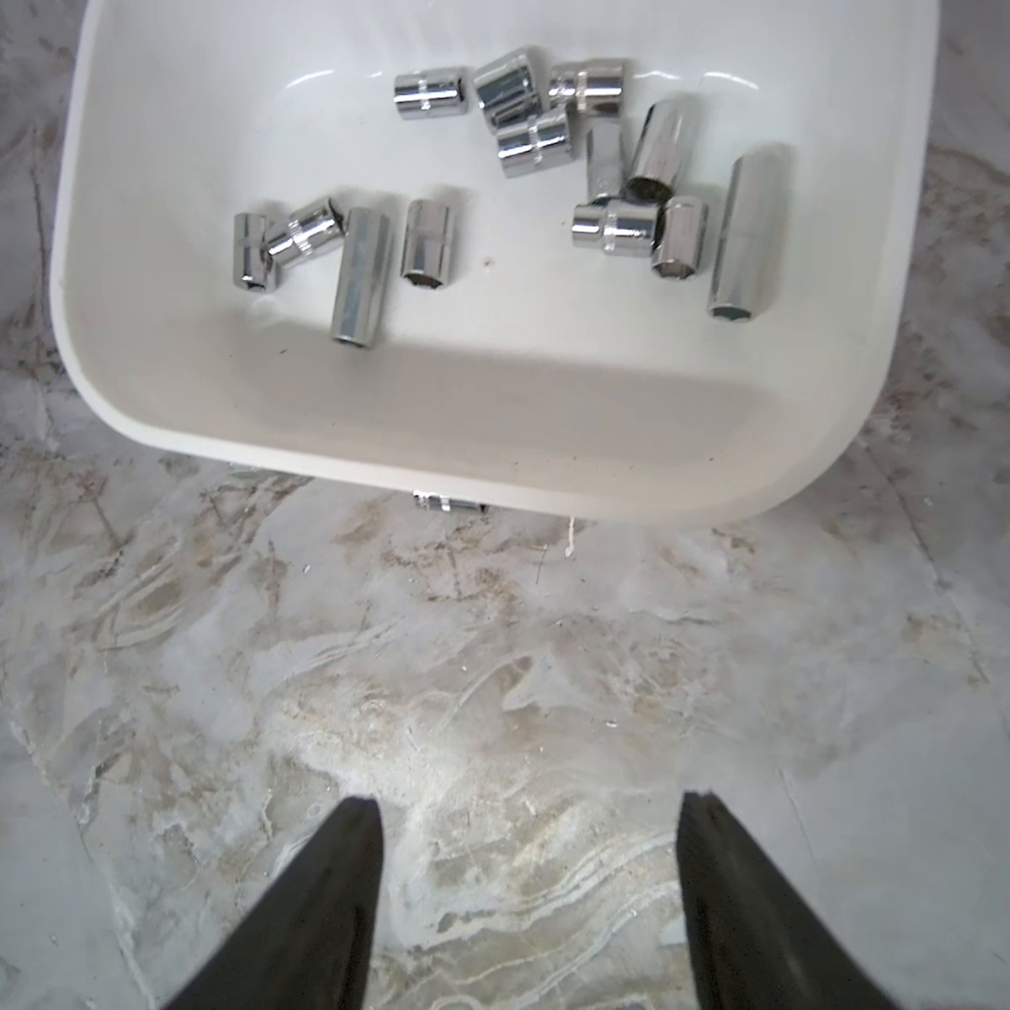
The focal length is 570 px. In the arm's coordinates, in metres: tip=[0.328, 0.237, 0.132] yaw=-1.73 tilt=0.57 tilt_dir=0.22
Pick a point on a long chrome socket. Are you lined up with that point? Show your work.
Long chrome socket: pixel (367, 247)
Spot straight below the gripper: (606, 669)
Offset right in the picture ≈ -0.090 m
Offset up in the picture ≈ 0.149 m
Picture right, in the arm's axes = (cos(yaw), sin(yaw)) = (cos(-1.73), sin(-1.73)) = (-0.159, -0.987)
Picture up, in the arm's axes = (-sin(yaw), cos(yaw)) = (0.987, -0.159)
Move = offset right × picture right + offset up × picture up = -0.090 × (-0.159, -0.987) + 0.149 × (0.987, -0.159) = (0.161, 0.065) m
Goal = tip + move = (0.328, 0.237) + (0.161, 0.065) = (0.489, 0.302) m
Length of the move = √(0.161² + 0.065²) = 0.174 m
Lined up (within 0.02 m)? 0.174 ≥ 0.02, so no
